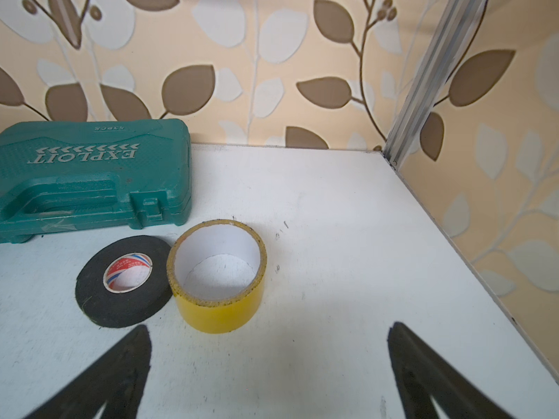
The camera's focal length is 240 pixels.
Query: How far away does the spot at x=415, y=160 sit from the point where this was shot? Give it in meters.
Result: 0.47m
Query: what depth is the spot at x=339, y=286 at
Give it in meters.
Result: 0.28m
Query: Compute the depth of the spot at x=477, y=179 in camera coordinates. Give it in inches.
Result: 14in
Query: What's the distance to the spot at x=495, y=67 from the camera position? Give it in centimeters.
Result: 33cm
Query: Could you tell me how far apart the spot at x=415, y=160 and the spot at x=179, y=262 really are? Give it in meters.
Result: 0.46m
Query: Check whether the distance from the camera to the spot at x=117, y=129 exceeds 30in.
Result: No
